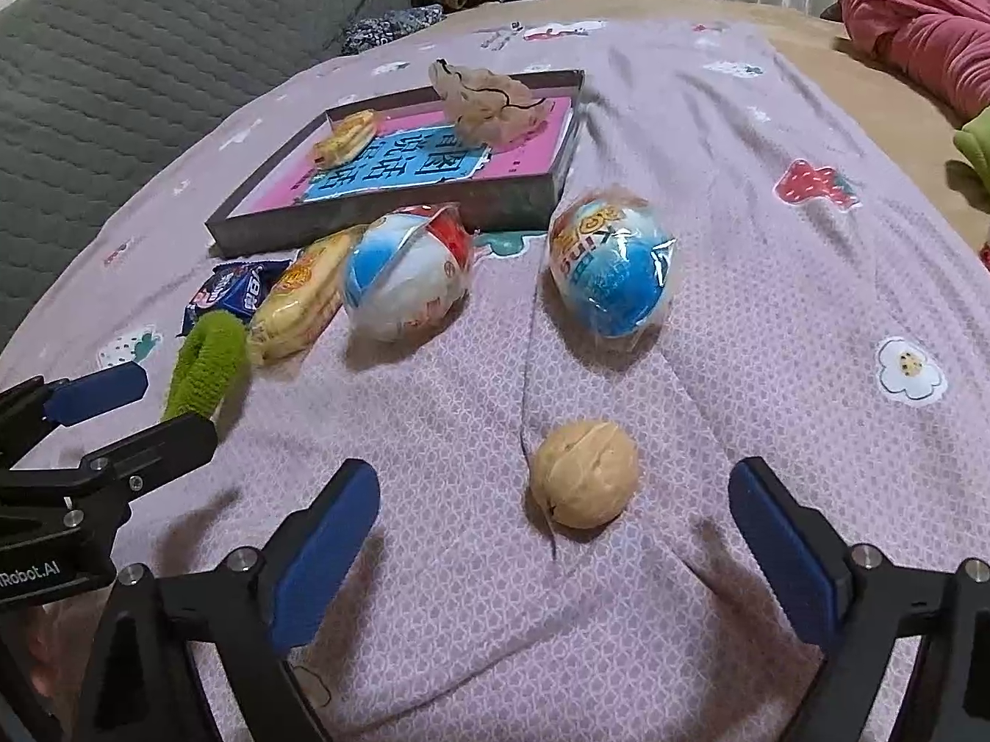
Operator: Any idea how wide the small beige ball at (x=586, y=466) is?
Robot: Probably around 33 mm.
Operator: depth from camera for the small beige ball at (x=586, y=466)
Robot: 127 mm or so.
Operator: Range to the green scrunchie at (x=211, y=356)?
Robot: I'd estimate 154 mm.
